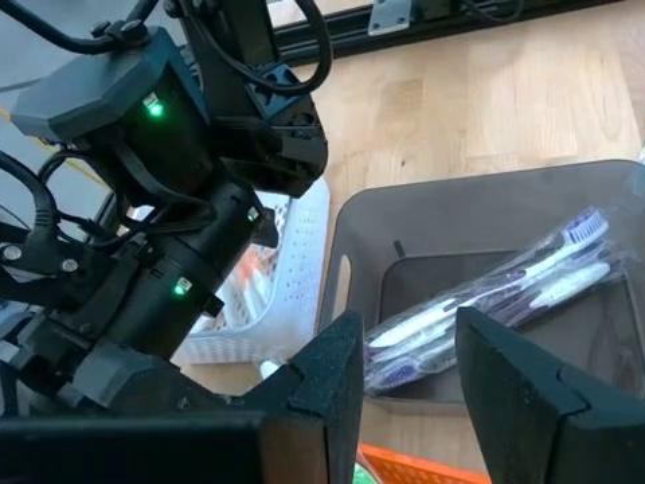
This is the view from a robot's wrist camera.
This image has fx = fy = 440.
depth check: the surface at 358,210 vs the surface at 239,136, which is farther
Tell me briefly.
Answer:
The surface at 358,210 is further away.
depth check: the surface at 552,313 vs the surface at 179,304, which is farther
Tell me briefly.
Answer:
The surface at 552,313 is further away.
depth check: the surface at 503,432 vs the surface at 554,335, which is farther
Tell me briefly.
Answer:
The surface at 554,335 is further away.
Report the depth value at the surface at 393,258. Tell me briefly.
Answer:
The surface at 393,258 sits about 34.2 cm away.
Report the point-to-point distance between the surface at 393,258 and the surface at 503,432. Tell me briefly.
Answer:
roughly 27.0 cm
